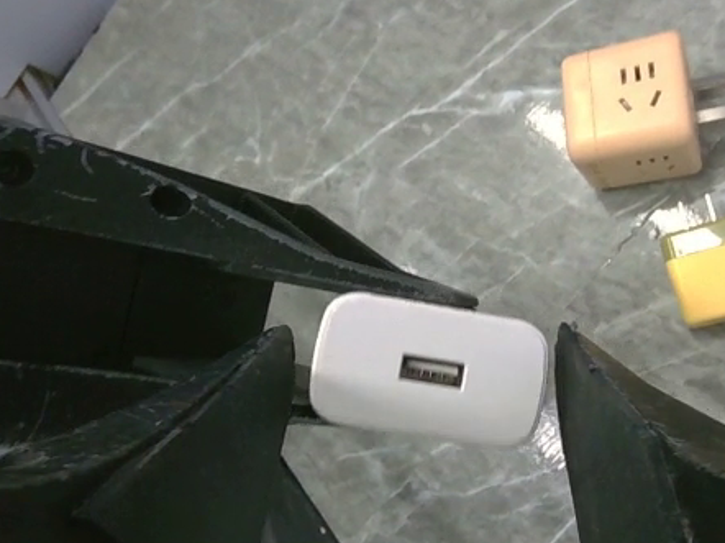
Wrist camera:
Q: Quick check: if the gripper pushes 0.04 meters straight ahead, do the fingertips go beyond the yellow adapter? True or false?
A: False
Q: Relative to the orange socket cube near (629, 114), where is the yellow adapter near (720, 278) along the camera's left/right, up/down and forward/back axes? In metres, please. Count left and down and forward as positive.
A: [-0.04, 0.08, 0.00]
